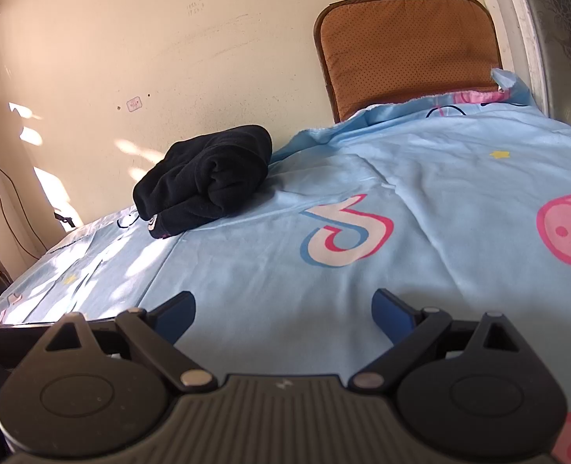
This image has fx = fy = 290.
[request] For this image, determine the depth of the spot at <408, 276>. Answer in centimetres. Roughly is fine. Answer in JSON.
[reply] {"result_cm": 15}
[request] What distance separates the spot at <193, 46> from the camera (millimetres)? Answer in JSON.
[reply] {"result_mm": 381}
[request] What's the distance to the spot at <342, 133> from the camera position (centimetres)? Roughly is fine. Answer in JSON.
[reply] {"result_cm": 39}
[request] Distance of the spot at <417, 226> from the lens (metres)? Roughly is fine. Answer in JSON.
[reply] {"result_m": 0.19}
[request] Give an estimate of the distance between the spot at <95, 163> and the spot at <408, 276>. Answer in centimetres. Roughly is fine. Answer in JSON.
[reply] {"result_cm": 60}
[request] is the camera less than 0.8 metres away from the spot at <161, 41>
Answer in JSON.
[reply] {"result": true}
